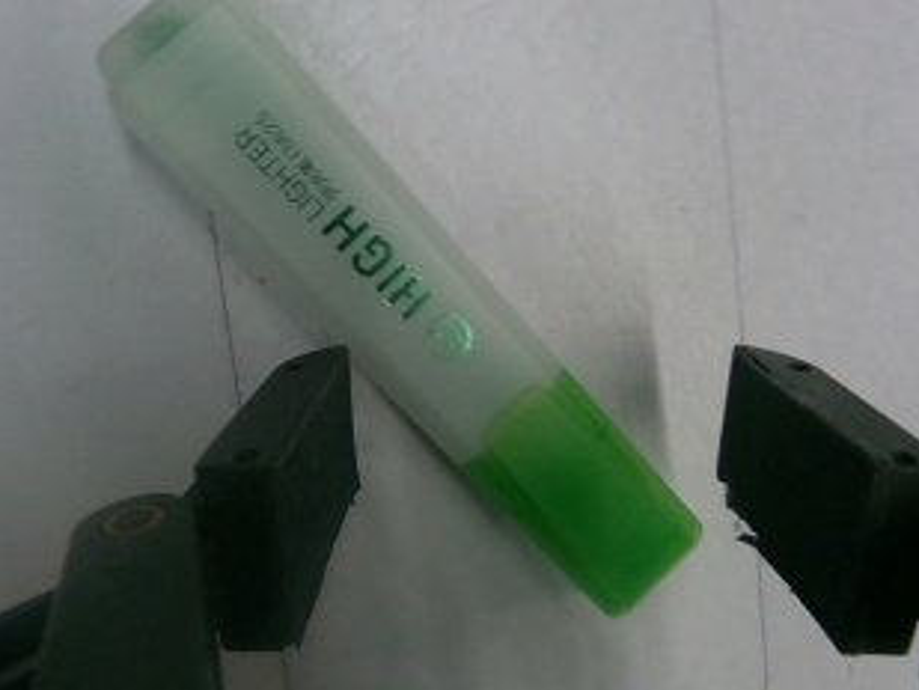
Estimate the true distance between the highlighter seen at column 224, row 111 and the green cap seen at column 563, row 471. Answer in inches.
2.9
